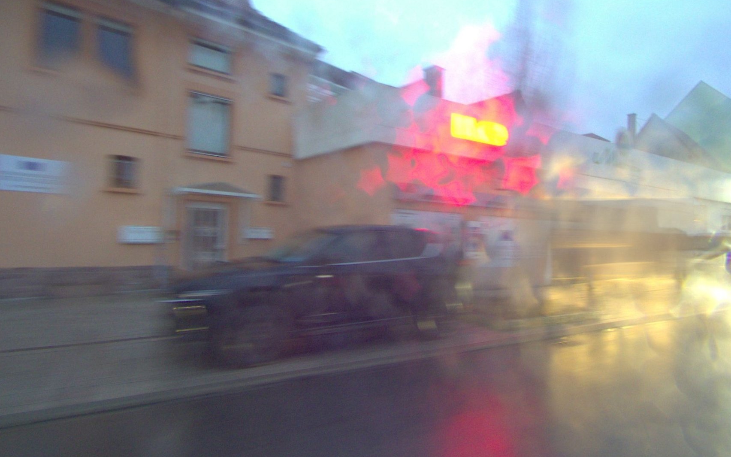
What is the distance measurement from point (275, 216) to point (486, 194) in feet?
20.9

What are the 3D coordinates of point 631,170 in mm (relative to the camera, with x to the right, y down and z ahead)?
(10606, -2204, 16312)

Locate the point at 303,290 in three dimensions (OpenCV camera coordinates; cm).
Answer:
(-74, 71, 509)

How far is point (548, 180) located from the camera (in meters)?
13.7

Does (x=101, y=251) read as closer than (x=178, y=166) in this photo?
Yes

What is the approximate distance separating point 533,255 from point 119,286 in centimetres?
1175

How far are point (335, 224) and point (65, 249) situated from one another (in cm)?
619

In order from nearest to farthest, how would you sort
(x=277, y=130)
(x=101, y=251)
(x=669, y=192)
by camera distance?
(x=101, y=251)
(x=277, y=130)
(x=669, y=192)

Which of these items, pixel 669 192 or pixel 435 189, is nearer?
pixel 435 189

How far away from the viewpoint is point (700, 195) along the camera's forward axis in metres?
19.6

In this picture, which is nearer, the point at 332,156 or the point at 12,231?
the point at 12,231

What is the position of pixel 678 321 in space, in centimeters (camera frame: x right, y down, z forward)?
(889, 253, 1155)

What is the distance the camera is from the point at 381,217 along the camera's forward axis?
10.7 metres

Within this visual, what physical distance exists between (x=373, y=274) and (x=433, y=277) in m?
1.02

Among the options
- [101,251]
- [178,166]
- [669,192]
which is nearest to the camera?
[101,251]

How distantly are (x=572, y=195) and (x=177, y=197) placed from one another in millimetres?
11480

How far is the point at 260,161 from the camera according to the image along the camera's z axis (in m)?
12.7

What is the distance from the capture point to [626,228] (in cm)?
1765

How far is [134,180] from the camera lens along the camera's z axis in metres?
10.7

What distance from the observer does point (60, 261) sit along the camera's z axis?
9.76 m

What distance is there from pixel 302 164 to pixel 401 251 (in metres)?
7.62

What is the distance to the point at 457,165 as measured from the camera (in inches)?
467

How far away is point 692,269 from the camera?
1134 cm
